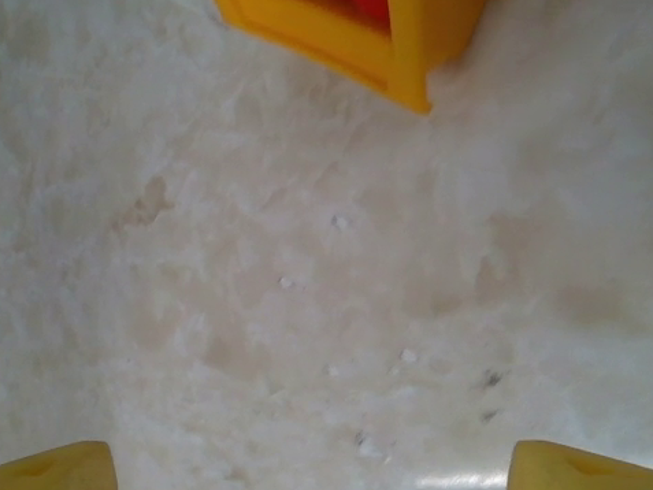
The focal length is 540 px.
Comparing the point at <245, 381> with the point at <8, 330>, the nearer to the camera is the point at <245, 381>.
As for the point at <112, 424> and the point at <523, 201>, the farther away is the point at <112, 424>.
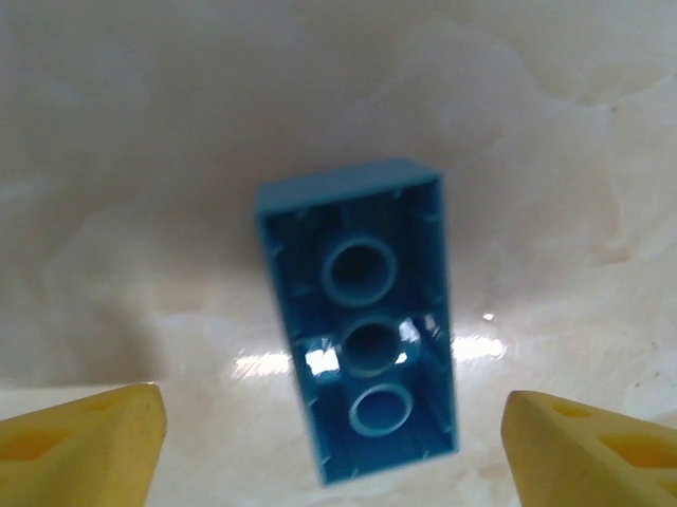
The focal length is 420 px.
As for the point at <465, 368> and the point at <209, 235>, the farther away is the point at <465, 368>.
